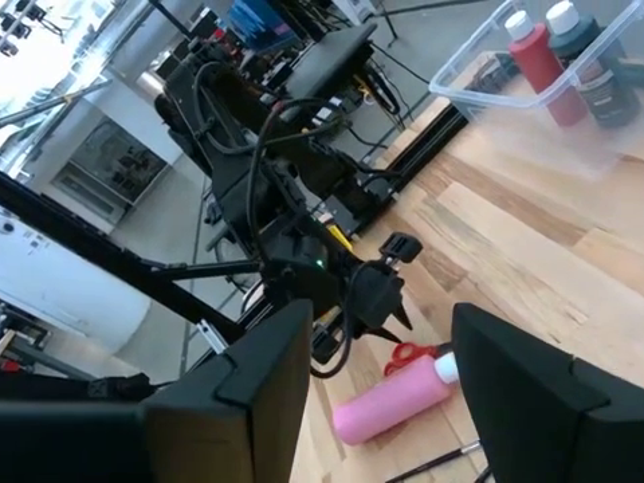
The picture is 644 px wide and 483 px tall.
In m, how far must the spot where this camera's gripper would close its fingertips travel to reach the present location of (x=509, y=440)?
0.040

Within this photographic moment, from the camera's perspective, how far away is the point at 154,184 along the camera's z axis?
5371mm

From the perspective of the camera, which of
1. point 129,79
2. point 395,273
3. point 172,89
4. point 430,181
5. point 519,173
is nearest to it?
point 395,273

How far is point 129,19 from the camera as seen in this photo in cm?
457.2

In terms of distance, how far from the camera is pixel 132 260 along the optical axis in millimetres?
761

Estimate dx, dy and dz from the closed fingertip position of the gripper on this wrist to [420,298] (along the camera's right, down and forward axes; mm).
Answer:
(121, 60, 489)

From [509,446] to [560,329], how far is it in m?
0.405

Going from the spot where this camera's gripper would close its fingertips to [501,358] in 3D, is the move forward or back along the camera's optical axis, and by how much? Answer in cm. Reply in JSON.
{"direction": "back", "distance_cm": 3.1}

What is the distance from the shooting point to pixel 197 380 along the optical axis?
6.8 cm

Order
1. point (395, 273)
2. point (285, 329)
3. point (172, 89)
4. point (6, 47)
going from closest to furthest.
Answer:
point (285, 329) < point (395, 273) < point (172, 89) < point (6, 47)

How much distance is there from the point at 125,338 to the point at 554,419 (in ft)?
14.803

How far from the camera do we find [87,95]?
478.6 centimetres

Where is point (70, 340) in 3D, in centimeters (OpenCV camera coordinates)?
(-232.9, 91.6, 413.8)

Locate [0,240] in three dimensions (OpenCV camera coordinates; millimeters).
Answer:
(-2613, -5, 3661)

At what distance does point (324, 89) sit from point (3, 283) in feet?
11.951

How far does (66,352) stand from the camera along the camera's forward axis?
13.343 feet

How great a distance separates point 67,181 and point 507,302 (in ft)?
18.139

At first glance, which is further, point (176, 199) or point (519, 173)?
point (176, 199)

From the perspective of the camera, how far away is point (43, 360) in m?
3.630

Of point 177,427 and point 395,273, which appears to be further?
point 395,273

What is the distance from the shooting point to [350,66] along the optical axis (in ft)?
3.998

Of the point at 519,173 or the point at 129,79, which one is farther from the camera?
the point at 129,79

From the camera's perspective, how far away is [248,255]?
44.5 centimetres

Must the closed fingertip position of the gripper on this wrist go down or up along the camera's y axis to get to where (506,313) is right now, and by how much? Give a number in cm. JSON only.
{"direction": "down", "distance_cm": 6.1}

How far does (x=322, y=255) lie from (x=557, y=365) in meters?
0.349

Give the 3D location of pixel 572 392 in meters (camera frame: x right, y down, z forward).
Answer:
(0.036, 0.022, 0.061)

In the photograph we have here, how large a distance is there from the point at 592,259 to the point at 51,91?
5288mm
